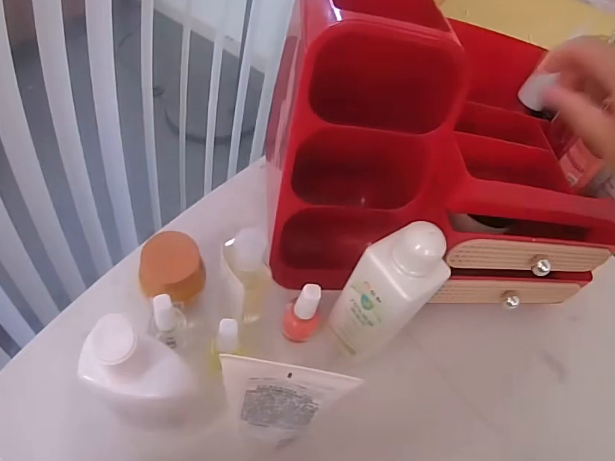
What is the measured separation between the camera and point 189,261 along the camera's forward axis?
1.187ft

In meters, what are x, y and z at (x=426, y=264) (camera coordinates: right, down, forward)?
(0.080, 0.022, 0.300)

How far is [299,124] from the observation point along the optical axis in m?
0.326

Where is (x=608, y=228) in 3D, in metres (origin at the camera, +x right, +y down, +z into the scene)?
(0.313, -0.012, 0.407)

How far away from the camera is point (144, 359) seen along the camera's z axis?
239mm

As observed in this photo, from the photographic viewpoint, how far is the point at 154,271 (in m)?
0.358

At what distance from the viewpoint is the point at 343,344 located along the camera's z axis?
39.1cm

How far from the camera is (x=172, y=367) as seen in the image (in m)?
0.247

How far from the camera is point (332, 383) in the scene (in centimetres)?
23.5

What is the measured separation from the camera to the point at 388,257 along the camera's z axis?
30.7 centimetres

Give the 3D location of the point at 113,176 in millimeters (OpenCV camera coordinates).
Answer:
(-350, -106, 771)

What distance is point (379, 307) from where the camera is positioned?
0.325 meters
